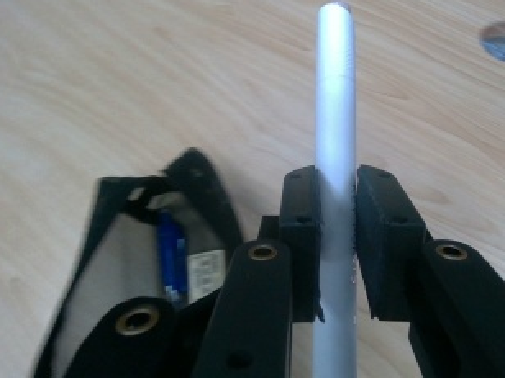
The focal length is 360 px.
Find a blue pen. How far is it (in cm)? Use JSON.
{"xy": [172, 236], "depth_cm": 24.6}
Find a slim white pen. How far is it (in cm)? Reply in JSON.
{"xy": [336, 331], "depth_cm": 9.1}
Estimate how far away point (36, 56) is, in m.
0.34
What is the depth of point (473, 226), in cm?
23.8
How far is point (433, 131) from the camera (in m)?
0.27
